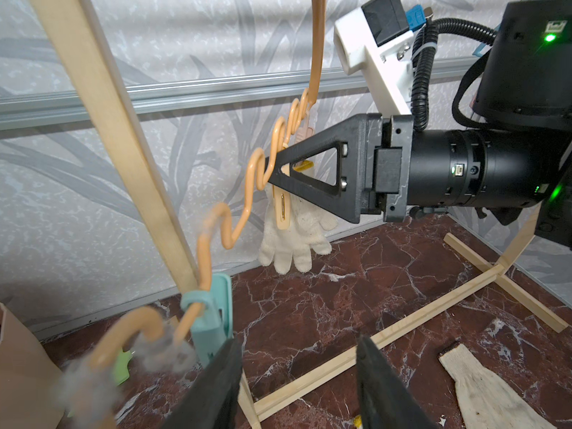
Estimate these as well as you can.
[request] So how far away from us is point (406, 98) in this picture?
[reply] 17.4 cm
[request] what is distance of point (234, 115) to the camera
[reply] 43.0 cm
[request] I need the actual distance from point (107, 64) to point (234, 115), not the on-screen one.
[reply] 36.4 cm
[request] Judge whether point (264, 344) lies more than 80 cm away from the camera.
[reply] no
